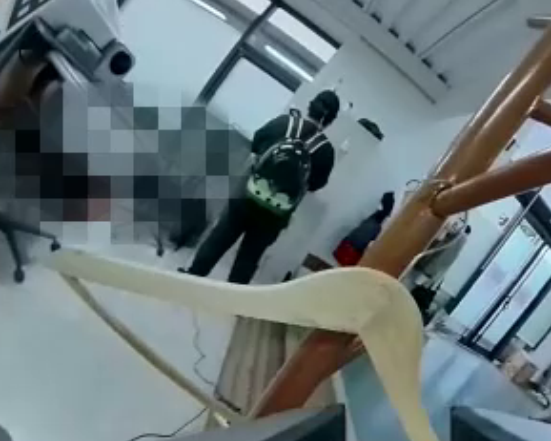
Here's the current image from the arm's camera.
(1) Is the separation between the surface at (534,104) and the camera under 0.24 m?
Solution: Yes.
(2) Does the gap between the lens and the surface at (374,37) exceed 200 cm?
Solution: Yes.
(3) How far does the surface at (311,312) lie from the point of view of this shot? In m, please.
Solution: Approx. 0.177 m.
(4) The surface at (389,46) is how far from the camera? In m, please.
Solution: Approx. 2.968 m.
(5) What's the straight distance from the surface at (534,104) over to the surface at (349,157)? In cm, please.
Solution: Approx. 319.3 cm.
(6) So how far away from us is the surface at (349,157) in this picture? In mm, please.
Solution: Approx. 3206 mm.
